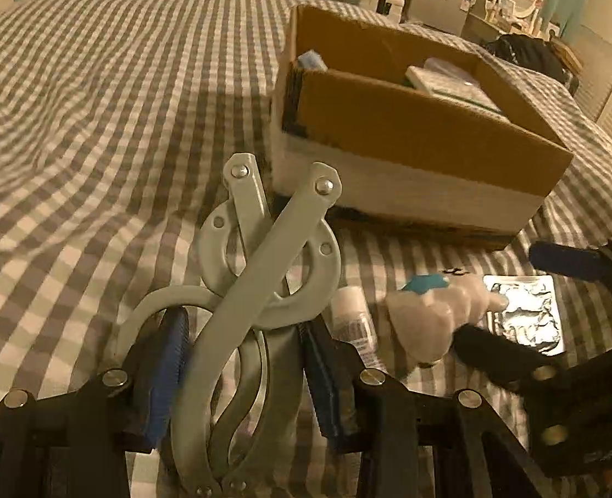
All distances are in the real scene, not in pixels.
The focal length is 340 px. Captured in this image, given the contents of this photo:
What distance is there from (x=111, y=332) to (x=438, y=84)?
256 mm

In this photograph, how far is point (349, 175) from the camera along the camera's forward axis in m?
0.194

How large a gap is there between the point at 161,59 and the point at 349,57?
0.716 ft

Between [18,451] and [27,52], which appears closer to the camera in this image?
[18,451]

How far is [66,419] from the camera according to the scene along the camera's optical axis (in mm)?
57

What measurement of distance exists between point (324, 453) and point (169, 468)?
0.074m

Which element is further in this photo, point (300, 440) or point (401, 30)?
point (401, 30)

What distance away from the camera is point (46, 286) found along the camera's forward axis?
0.357ft

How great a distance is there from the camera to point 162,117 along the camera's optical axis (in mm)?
267

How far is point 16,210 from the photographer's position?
5.03 inches

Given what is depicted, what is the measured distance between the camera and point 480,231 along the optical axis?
239 millimetres

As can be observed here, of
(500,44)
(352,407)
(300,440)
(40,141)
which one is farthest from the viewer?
(500,44)

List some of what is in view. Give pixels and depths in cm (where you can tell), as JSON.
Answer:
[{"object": "pale grey-green folding hanger", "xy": [263, 287]}, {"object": "cardboard box", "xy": [409, 165], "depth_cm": 18.8}, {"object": "checked bedspread", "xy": [35, 115], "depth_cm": 23.9}]

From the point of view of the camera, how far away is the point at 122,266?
0.461 feet

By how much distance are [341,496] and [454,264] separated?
0.576ft

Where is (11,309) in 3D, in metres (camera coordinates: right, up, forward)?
(-0.108, -0.025, 0.090)

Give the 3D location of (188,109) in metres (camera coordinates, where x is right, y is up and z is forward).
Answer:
(-0.106, 0.130, 0.282)

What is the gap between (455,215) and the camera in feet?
0.726
